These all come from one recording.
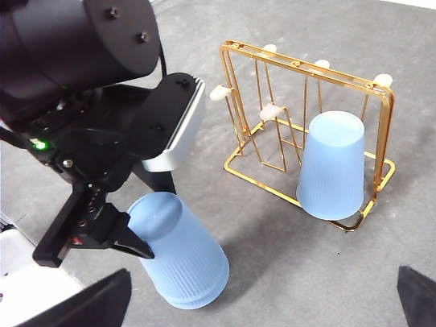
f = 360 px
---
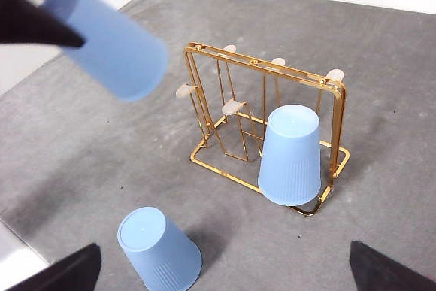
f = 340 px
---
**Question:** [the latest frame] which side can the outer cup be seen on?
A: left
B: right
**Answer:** B

